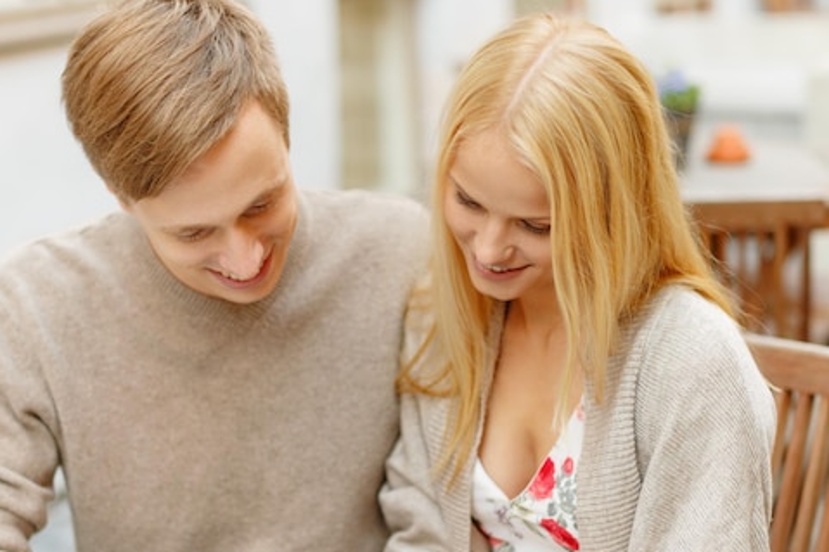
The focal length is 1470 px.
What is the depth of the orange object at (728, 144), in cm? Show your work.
Edge pixels: (706, 153), (751, 153)
Physical span ≈ 14.6 cm
Span in pixels = 751 - 706 = 45 px
Distance from the camera = focal length × physical span / span in pixels = 1470 × 14.6 / 45 = 476.9 cm
